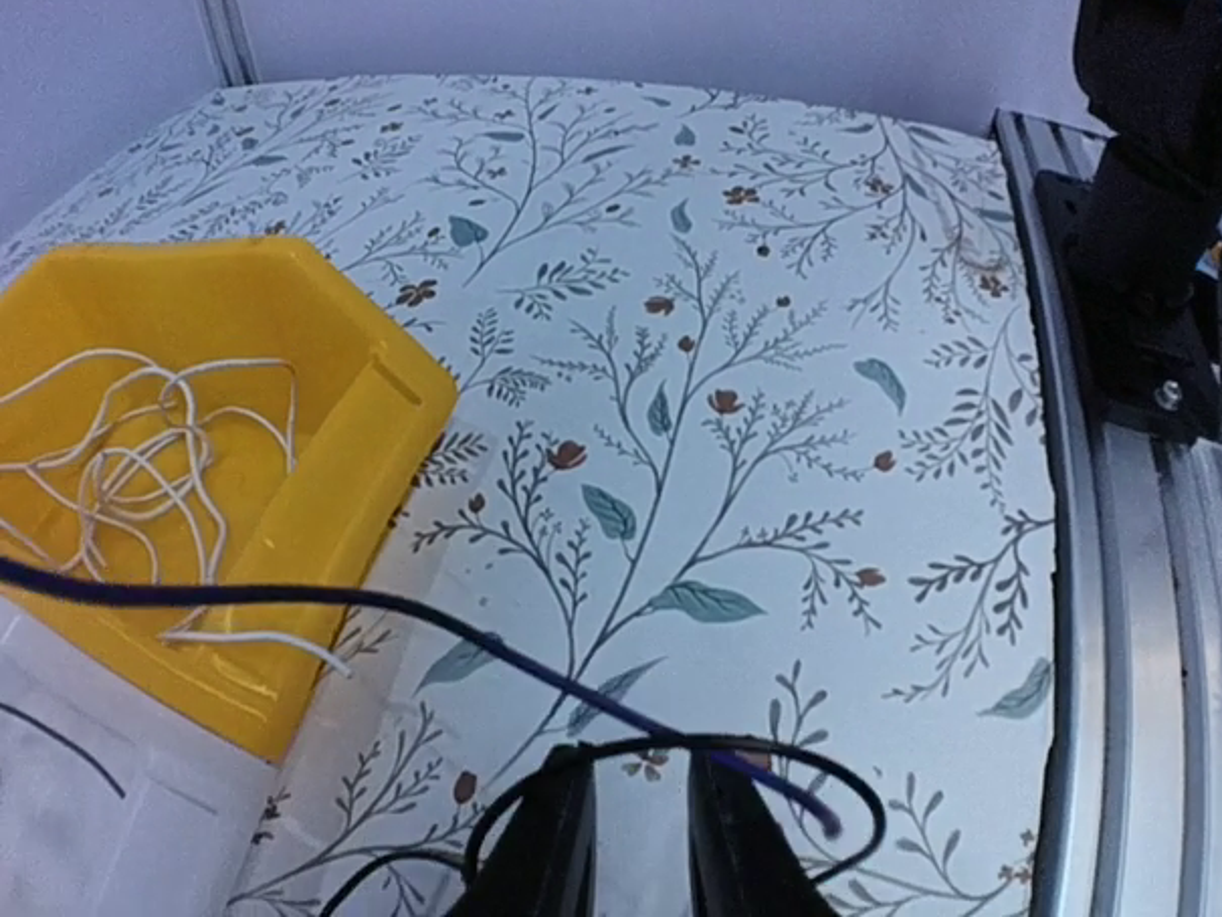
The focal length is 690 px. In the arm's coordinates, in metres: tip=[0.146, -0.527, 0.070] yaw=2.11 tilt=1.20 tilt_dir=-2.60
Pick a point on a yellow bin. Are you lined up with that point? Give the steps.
Yellow bin: pixel (344, 455)
Spot straight below the gripper: (646, 837)
Error right in the picture ≈ -0.078 m
Error up in the picture ≈ 0.083 m
Picture right, in the arm's axes = (cos(yaw), sin(yaw)) = (cos(2.11), sin(2.11)) = (-0.513, 0.858)
Picture up, in the arm's axes = (-sin(yaw), cos(yaw)) = (-0.858, -0.513)
Move = error right × picture right + error up × picture up = -0.078 × (-0.513, 0.858) + 0.083 × (-0.858, -0.513) = (-0.031, -0.110) m
Target = tip + move = (0.146, -0.527) + (-0.031, -0.110) = (0.115, -0.637) m
Length of the move = √((-0.031)² + (-0.110)²) = 0.114 m
Lined up (within 0.02 m)? 0.114 ≥ 0.02, so no
